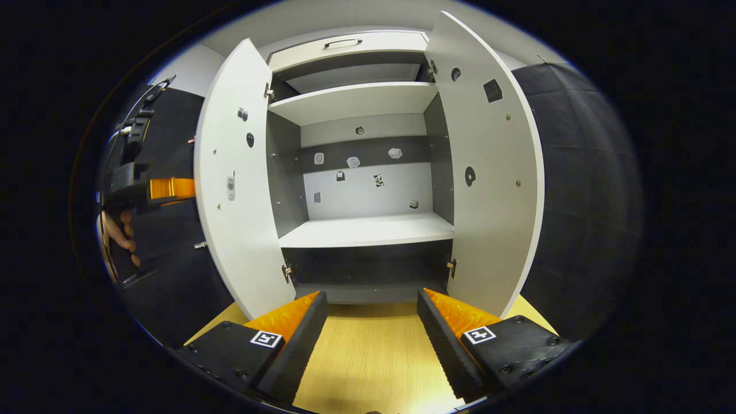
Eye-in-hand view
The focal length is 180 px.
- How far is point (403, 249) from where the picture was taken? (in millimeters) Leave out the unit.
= 576
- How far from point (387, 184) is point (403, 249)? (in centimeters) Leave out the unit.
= 24.7
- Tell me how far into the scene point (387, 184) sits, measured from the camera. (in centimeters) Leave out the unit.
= 53.8
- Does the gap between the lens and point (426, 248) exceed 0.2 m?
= yes
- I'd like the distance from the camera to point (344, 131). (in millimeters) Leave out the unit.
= 482
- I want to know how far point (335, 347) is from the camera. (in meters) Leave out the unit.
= 0.324
